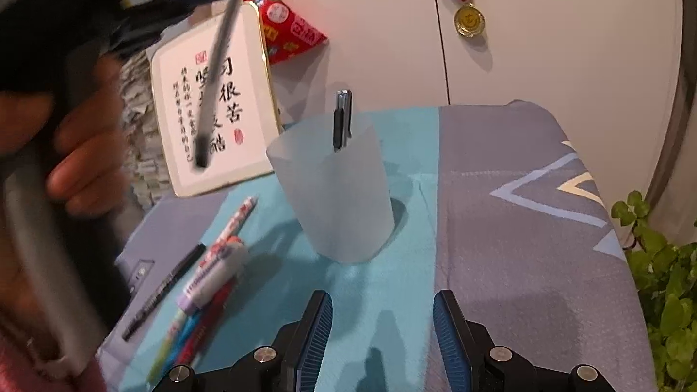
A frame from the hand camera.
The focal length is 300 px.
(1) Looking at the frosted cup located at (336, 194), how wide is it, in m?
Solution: About 0.070 m
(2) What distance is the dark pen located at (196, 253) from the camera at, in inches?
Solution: About 10.5 in
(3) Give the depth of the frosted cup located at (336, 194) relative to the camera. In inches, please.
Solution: About 7.2 in
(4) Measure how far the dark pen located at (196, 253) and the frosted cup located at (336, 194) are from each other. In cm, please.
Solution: About 19.3 cm
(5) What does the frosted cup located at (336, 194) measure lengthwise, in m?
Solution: About 0.116 m
